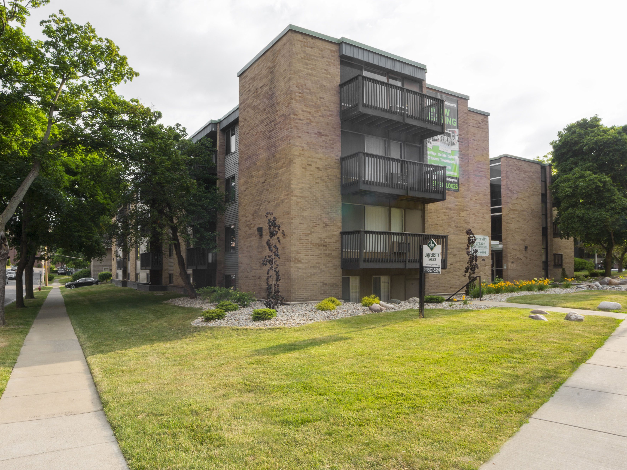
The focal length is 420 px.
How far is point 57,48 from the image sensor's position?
15243 mm

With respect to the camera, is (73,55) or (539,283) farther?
(539,283)

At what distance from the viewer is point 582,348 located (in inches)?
292

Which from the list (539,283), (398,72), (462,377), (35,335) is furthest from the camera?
(539,283)

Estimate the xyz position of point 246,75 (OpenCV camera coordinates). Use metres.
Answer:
(-3.11, -7.37, 19.36)

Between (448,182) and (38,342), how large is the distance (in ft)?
56.7

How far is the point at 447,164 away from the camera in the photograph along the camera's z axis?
2025cm

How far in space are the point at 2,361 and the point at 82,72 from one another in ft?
39.0

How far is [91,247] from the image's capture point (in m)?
23.6

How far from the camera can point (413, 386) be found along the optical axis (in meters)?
5.70

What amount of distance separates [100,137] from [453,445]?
16903 mm

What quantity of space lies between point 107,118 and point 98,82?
4.92 feet

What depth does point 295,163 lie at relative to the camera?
15720 millimetres

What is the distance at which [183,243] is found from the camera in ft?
91.5

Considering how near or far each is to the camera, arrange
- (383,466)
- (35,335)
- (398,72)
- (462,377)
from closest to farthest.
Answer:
(383,466), (462,377), (35,335), (398,72)

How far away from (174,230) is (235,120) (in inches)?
248

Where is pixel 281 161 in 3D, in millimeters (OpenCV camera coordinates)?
(-1253, -2887, 16377)

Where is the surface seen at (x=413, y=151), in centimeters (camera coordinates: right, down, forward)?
(467, -390, 1952)

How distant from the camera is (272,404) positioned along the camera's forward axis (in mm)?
5286

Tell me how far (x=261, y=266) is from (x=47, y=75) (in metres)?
10.6

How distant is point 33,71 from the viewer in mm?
15347

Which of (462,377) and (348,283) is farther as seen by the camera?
(348,283)
